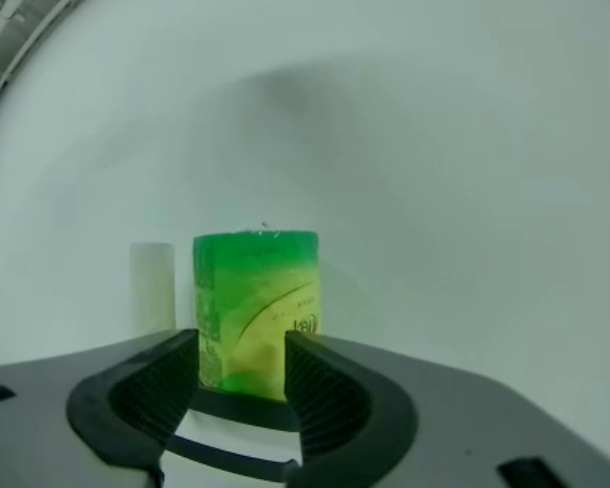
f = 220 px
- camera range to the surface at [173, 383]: 3.1 in
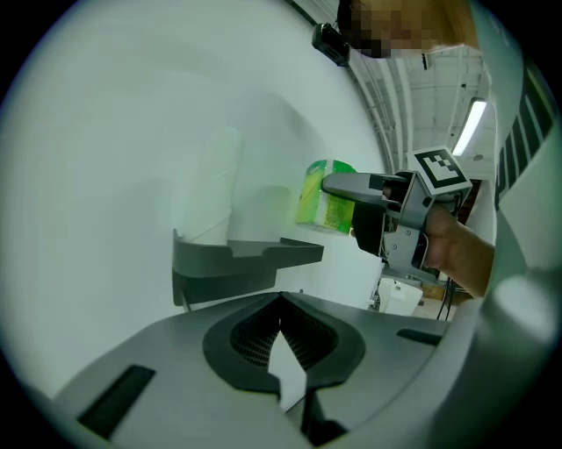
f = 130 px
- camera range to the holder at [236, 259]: 3.4 in
